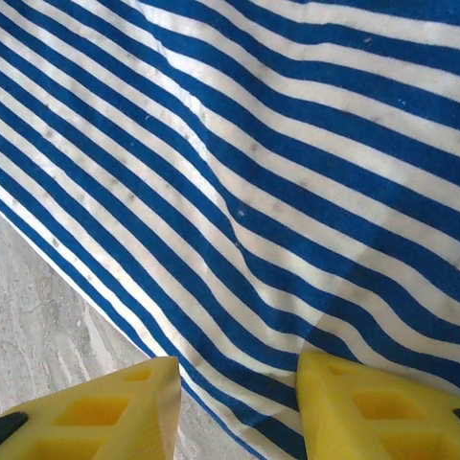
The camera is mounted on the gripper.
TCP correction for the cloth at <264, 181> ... 0.6 cm to the right; 4.3 cm up
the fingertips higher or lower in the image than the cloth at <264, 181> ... lower
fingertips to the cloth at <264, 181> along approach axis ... 2.0 cm
